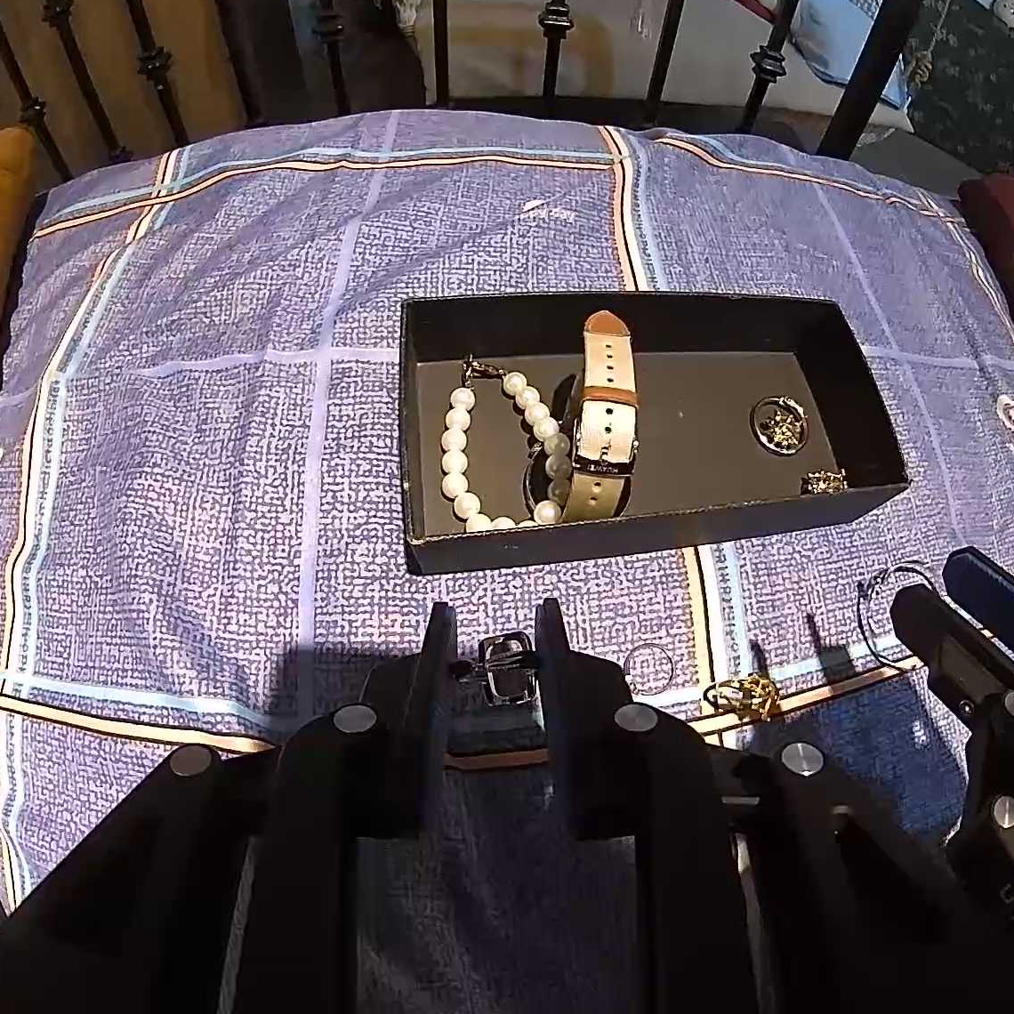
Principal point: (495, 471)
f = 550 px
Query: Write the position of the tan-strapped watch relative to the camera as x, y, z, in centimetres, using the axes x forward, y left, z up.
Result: (16.2, -3.2, 1.6)
